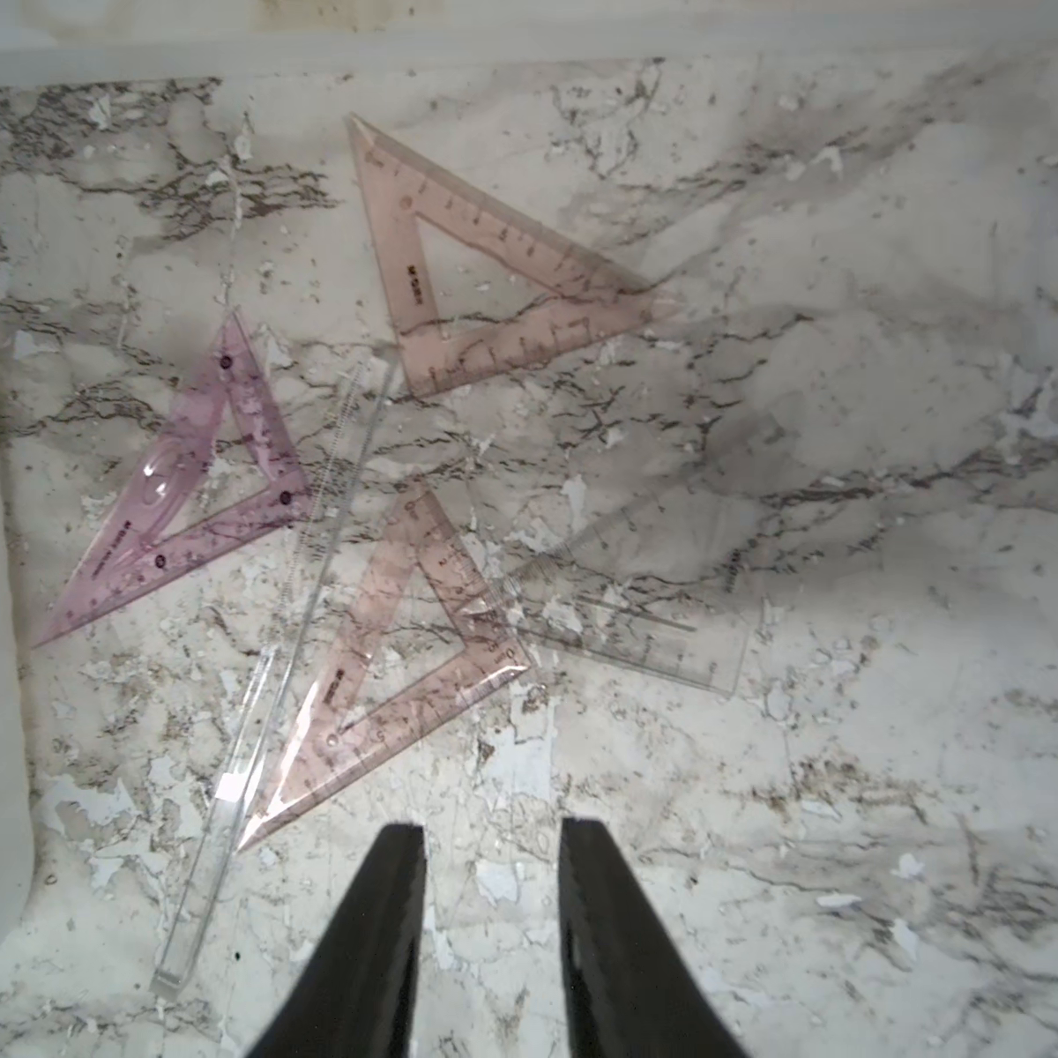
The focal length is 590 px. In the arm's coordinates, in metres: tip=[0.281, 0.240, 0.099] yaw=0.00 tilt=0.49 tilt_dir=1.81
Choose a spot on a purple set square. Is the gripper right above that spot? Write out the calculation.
Purple set square: at (194, 512)
Spot straight below the gripper: (517, 702)
Error right in the picture ≈ -0.110 m
Error up in the picture ≈ 0.056 m
Picture right, in the arm's axes = (cos(yaw), sin(yaw)) = (cos(0.00), sin(0.00)) = (1.000, 0.000)
Picture up, in the arm's axes = (-sin(yaw), cos(yaw)) = (0.000, 1.000)
Move = error right × picture right + error up × picture up = -0.110 × (1.000, 0.000) + 0.056 × (0.000, 1.000) = (-0.110, 0.056) m
New position = tip + move = (0.281, 0.240) + (-0.110, 0.056) = (0.171, 0.296) m
Length of the move = √((-0.110)² + 0.056²) = 0.123 m
Lined up (within 0.02 m)? 0.123 ≥ 0.02, so no
